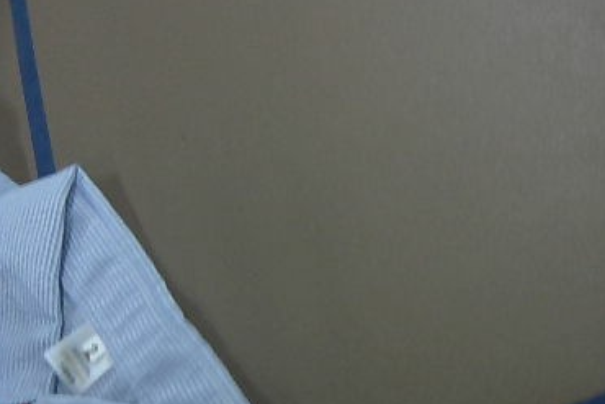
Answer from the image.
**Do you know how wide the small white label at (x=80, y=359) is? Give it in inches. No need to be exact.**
1 inch

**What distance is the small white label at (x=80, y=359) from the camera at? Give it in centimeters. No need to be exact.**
33 centimeters

